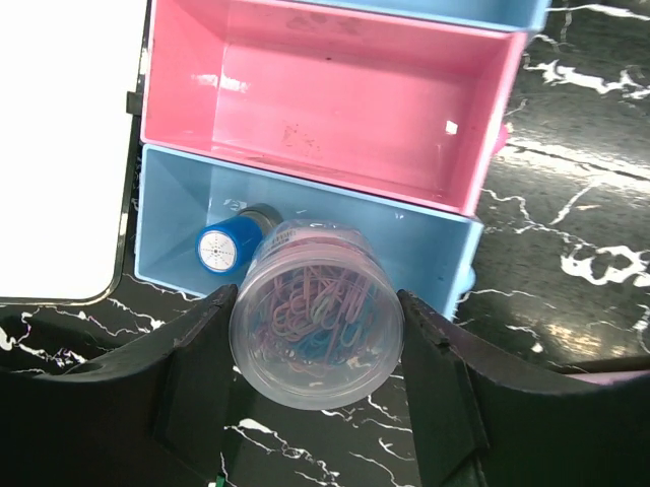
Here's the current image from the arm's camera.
Of the spot at pixel <244, 384> and the spot at pixel <467, 463>, the one sitting further away is the spot at pixel <244, 384>.
The distance from the spot at pixel <587, 42> to the spot at pixel <467, 463> is 232 mm.
Measured from the camera, the farther of the spot at pixel <587, 42> and the spot at pixel <355, 386> is the spot at pixel <587, 42>.
From the viewpoint of this photo, the spot at pixel <328, 152> is 249 mm away.
A string stretched from the spot at pixel <244, 384> to the spot at pixel <309, 83> would measure 218 mm.
